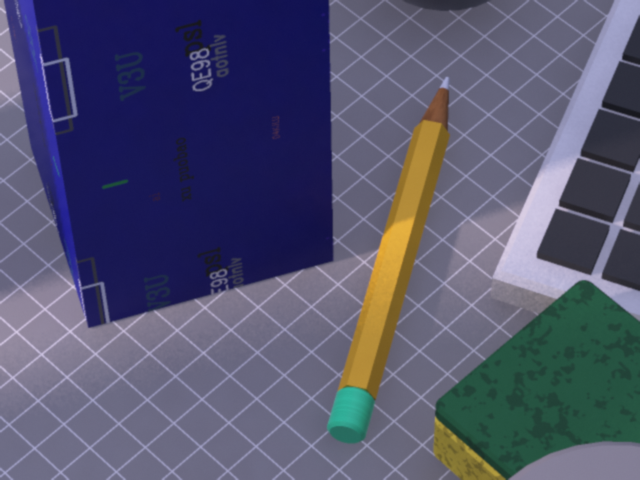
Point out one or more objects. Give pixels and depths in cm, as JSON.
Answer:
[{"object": "pencil", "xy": [391, 274], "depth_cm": 68.4}]

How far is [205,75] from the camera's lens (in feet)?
2.009

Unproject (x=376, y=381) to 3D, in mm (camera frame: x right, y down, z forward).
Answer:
(15, 39, 667)

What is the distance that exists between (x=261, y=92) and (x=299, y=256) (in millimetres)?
78

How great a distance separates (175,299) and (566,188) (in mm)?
115

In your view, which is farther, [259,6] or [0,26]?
[0,26]

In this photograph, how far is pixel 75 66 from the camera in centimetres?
59.4

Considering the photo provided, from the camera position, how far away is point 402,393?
2.209ft

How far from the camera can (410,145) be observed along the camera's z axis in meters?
0.714

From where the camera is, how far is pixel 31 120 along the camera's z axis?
2.256 ft

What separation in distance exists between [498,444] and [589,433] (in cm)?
2.4

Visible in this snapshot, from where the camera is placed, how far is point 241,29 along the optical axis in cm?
60.2

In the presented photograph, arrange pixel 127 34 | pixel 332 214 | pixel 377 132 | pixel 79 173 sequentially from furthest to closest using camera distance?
pixel 377 132 > pixel 332 214 > pixel 79 173 > pixel 127 34

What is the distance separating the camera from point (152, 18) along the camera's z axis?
1.931ft

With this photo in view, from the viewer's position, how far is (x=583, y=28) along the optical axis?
29.38 inches

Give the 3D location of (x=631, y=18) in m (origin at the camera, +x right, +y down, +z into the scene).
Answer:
(0.093, -0.066, 0.730)

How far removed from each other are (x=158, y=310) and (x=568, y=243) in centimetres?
11.6

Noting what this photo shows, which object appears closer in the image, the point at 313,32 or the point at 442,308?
the point at 313,32
